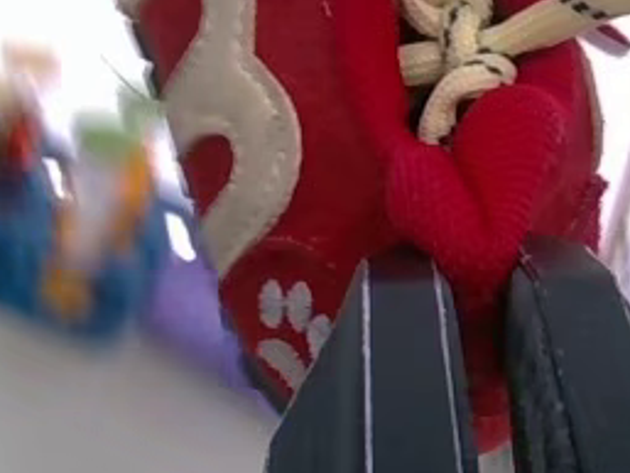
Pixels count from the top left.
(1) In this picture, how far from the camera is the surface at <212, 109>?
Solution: 0.117 m
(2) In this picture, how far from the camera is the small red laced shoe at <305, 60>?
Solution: 0.107 m
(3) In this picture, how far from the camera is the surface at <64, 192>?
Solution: 0.521 m
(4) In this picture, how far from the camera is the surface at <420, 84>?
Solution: 0.108 m
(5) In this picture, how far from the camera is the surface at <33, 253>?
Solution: 0.511 m
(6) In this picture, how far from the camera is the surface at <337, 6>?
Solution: 0.105 m
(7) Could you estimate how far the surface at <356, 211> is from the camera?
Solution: 0.104 m
